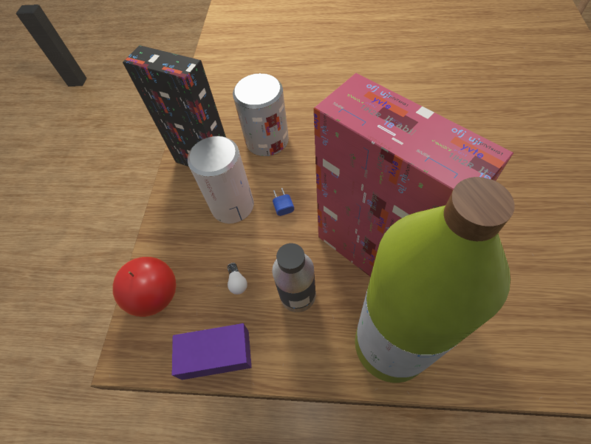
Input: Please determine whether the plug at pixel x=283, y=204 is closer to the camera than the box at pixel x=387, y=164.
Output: No
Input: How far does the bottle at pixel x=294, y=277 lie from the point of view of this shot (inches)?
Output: 15.9
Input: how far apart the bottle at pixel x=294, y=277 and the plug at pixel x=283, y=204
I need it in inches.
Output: 6.7
